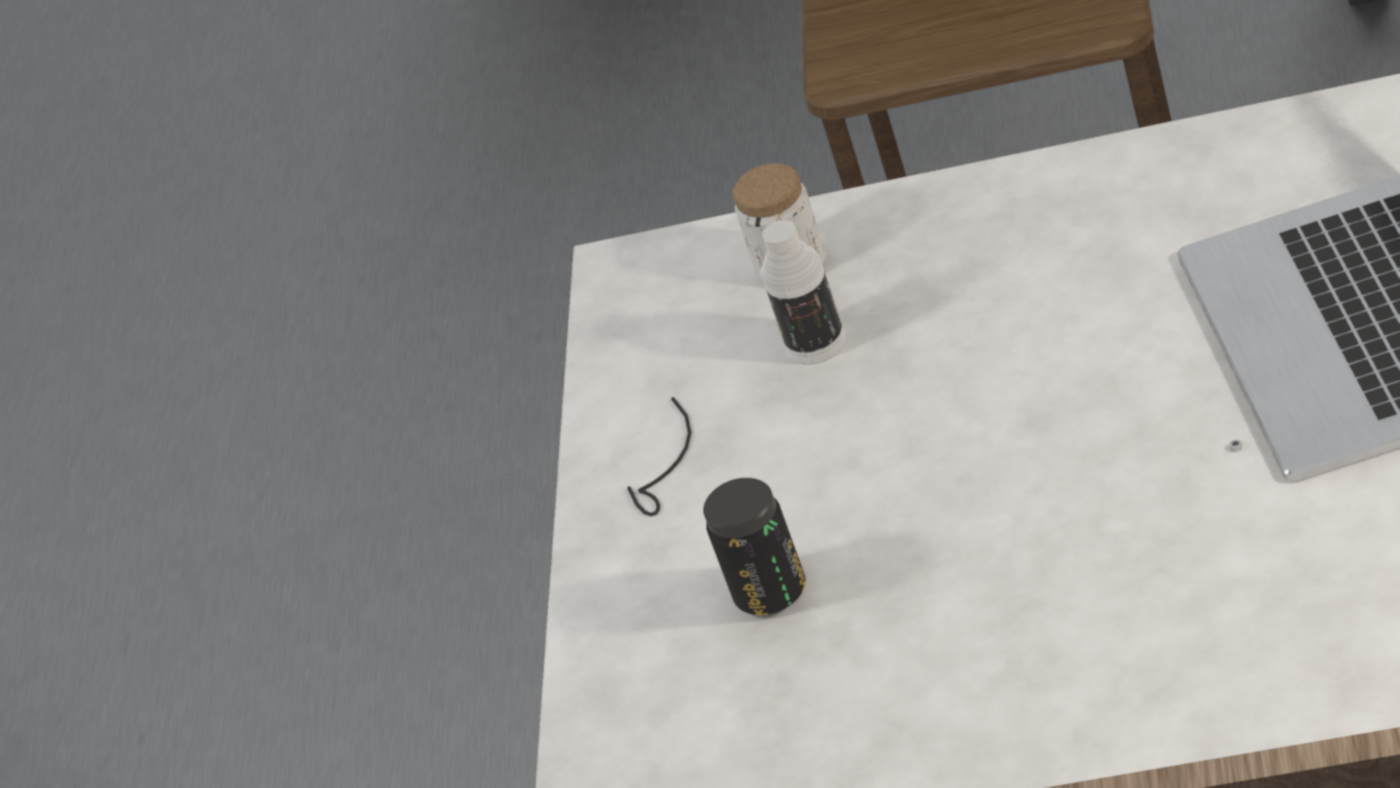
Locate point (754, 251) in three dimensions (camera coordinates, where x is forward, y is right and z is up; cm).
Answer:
(292.7, 5.0, 13.1)

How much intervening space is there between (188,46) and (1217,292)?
2.957 meters

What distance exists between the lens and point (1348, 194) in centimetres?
280.8

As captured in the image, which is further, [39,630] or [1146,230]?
[39,630]

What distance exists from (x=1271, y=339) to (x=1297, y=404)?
0.087m

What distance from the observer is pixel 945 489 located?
2.688 meters

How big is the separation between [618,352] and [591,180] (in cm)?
185.0

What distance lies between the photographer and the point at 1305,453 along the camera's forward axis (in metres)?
2.586

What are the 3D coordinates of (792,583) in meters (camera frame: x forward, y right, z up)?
(2.619, 0.076, -0.156)

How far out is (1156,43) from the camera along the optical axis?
463.8cm

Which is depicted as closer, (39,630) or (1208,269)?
(1208,269)

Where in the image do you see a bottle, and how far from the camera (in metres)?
(800, 296), 2.802 metres

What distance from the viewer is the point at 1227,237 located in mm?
2809

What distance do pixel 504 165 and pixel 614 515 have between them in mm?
2142

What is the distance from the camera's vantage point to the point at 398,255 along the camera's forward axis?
4761 mm

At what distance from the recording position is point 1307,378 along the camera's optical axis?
2650 mm

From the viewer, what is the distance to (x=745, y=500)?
2.583 m

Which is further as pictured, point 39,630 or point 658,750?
point 39,630
